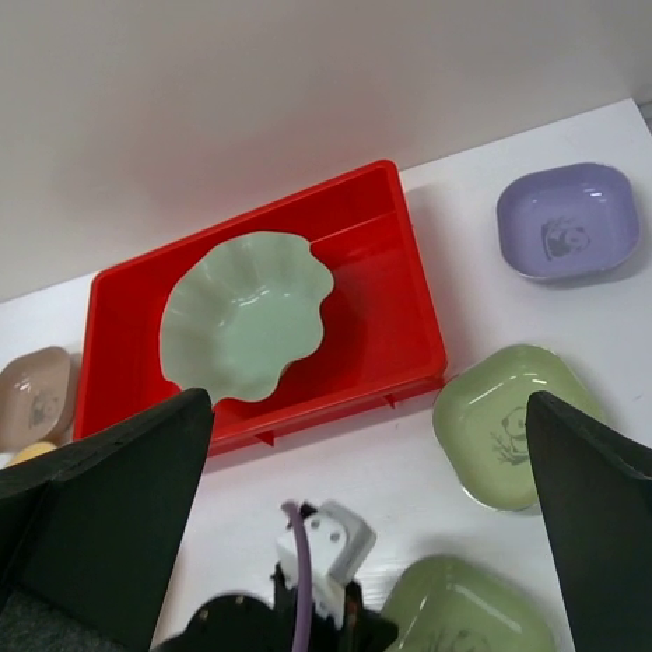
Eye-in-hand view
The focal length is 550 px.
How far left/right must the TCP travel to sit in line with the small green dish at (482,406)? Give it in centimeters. Right 10.0 cm
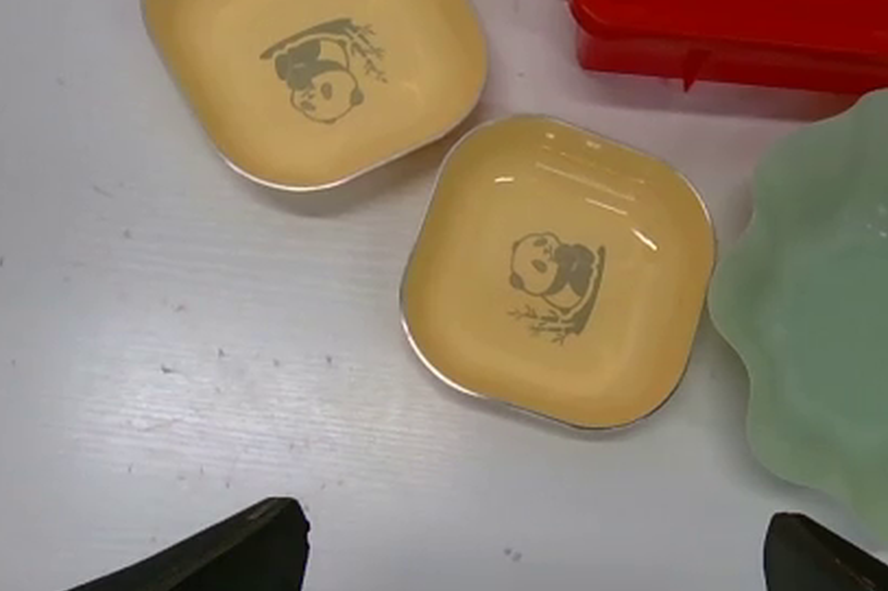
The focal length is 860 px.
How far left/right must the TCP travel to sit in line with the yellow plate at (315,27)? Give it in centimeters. Left 12.3 cm
